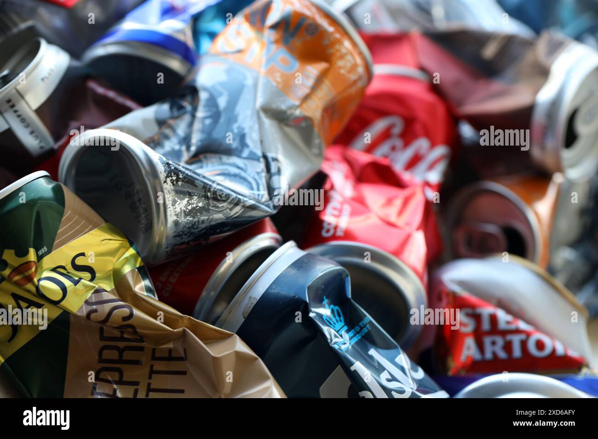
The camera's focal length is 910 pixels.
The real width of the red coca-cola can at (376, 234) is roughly 5.5cm.
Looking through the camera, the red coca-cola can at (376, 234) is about 38.1cm away.
